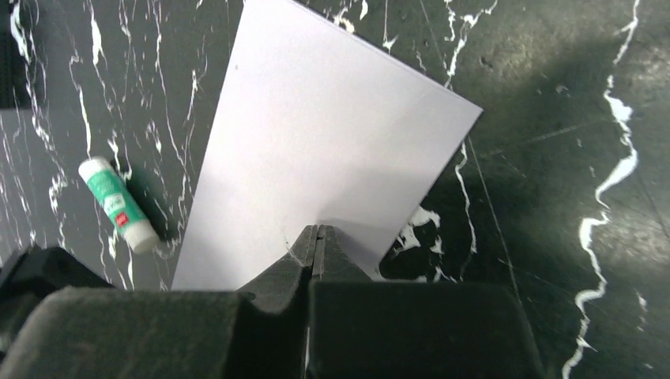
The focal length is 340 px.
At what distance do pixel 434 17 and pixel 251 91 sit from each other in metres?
0.087

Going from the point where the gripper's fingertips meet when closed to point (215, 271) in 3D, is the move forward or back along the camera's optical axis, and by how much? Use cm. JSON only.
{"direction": "forward", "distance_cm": 6.2}

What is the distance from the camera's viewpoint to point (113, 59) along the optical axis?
0.218 metres

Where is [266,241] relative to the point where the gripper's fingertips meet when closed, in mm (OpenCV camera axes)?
(-28, 8, 30)

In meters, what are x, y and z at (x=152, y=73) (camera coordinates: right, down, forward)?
(-0.108, -0.071, 0.200)

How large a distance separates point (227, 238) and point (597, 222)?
171 mm

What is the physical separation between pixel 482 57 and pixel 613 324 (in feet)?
0.309

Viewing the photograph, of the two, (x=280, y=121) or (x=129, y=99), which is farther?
(x=129, y=99)

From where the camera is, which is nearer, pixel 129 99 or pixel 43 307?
pixel 43 307

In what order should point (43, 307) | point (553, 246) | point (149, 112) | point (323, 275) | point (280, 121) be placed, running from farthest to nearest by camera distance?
point (149, 112) → point (280, 121) → point (553, 246) → point (323, 275) → point (43, 307)

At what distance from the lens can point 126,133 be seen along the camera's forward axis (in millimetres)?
231

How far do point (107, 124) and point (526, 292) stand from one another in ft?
0.898

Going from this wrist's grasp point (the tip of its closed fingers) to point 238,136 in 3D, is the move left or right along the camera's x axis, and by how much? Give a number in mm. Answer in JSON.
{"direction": "left", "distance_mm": 41}

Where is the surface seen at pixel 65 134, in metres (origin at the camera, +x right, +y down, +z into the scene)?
(-0.225, -0.049, 0.283)

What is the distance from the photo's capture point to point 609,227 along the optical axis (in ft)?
0.331

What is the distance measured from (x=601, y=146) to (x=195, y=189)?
0.193 metres

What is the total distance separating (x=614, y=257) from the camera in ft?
0.335

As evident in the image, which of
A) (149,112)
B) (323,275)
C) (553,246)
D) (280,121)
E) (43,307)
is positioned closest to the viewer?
(43,307)

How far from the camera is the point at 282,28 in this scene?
144mm

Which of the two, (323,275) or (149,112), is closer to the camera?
(323,275)

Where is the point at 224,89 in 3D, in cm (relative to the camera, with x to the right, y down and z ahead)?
(-5.5, -5.1, 17.0)

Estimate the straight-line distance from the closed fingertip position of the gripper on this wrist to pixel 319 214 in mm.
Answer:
11

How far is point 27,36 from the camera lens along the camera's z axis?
0.276 meters

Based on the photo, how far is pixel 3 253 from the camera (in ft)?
1.600

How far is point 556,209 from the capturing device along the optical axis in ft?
0.352

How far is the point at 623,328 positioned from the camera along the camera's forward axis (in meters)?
0.105
